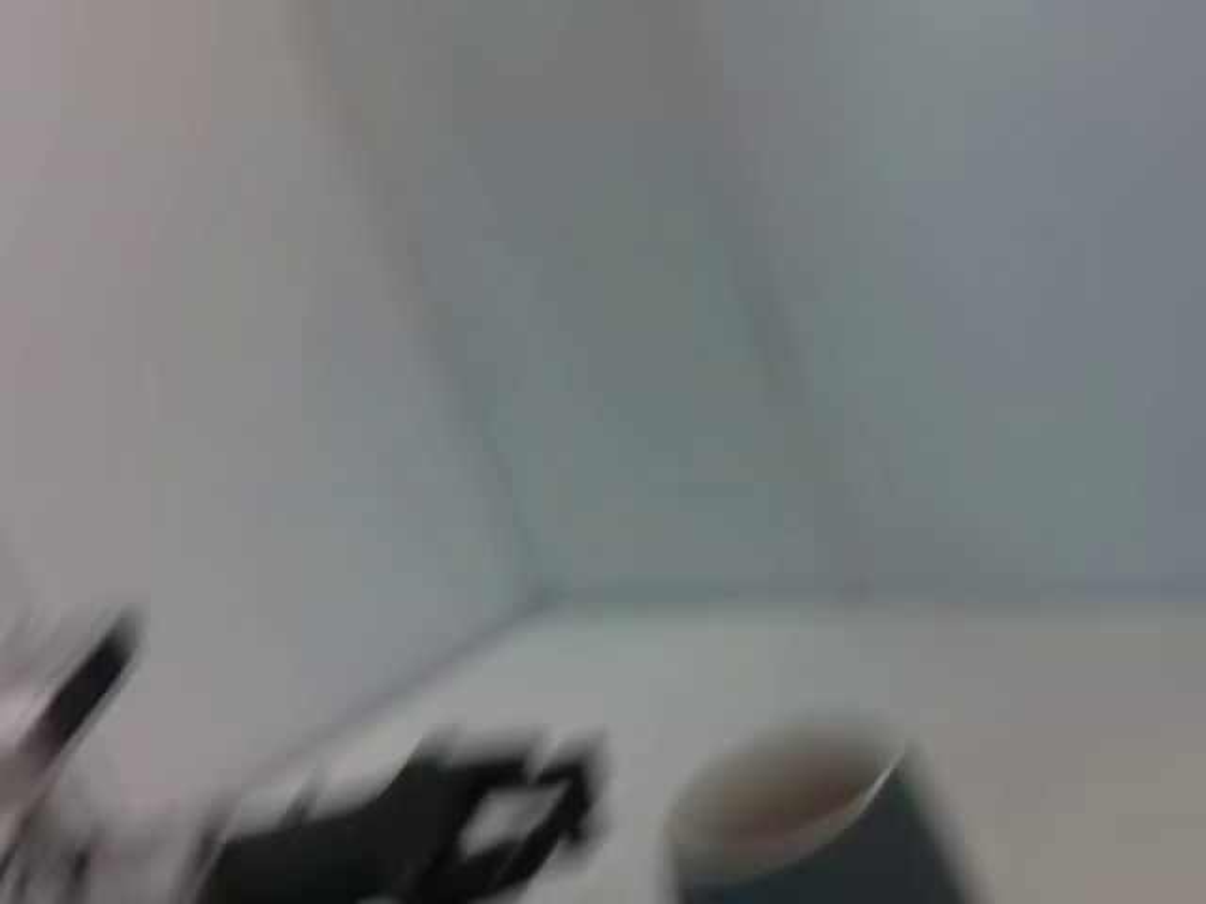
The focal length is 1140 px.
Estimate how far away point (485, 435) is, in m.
0.999
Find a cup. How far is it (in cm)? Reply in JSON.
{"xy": [843, 842], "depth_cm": 31.2}
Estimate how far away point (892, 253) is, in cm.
60.1
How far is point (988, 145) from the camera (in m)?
0.536
